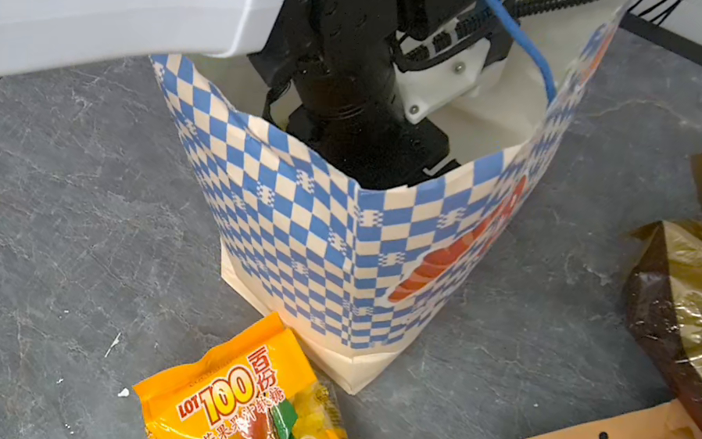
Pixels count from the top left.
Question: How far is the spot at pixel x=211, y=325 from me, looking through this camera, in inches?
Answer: 18.1 in or so.

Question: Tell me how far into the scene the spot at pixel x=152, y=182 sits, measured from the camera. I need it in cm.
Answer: Roughly 51.5 cm from the viewpoint.

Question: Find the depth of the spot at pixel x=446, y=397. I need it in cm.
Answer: Its depth is about 46.2 cm.

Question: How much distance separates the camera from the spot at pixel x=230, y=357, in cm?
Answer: Depth: 38.8 cm.

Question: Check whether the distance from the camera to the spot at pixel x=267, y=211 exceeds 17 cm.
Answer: yes

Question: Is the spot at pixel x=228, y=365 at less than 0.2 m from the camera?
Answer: no

